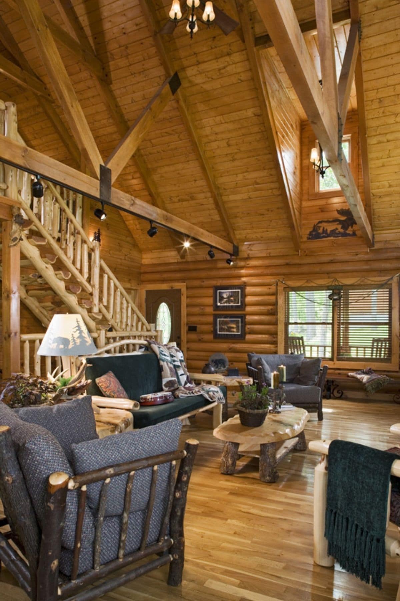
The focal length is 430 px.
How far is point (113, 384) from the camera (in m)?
4.523
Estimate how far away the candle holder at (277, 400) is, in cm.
469.9
